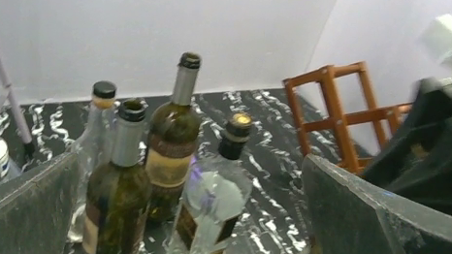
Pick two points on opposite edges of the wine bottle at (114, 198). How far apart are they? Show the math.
True size ≈ 7.0 cm
Opposite edges: (86, 194), (149, 203)
Size in pixels = √((149 − 86)² + (203 − 194)²) = 64 px
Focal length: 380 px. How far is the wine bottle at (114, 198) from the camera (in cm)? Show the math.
Distance from the camera = focal length × true size / size in pixels = 380 × 7.0 / 64 = 41.6 cm
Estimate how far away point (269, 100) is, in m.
1.098
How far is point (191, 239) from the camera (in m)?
0.499
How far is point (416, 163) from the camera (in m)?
0.309
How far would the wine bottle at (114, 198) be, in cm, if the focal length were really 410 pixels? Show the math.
Distance from the camera = focal length × true size / size in pixels = 410 × 7.0 / 64 = 44.8 cm
